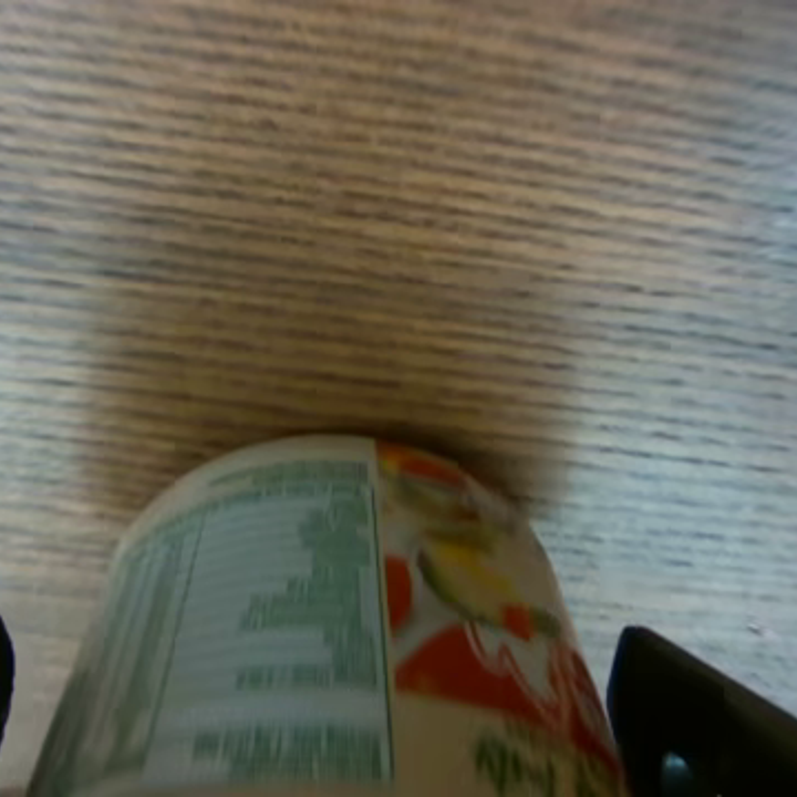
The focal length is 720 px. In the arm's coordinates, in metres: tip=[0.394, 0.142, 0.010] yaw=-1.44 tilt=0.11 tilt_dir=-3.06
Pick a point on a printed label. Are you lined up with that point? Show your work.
Printed label: at (295, 578)
Spot straight below the gripper: (309, 553)
Gap right in the picture ~ -0.001 m
Gap up in the picture ~ 0.025 m (measured in the arm's xy plane; from this camera angle, the point appears below the landing spot)
Picture right, in the arm's axes = (cos(yaw), sin(yaw)) = (cos(-1.44), sin(-1.44)) = (0.130, -0.991)
Picture up, in the arm's axes = (-sin(yaw), cos(yaw)) = (0.991, 0.130)
Move = gap right * picture right + gap up * picture up = -0.001 * (0.130, -0.991) + 0.025 * (0.991, 0.130) = (0.025, 0.004) m
Target = tip + move = (0.394, 0.142) + (0.025, 0.004) = (0.419, 0.146) m
Distance to move = sqrt(0.025**2 + 0.004**2) = 0.025 m
Lined up (within 0.02 m)? 0.025 >= 0.02, so no
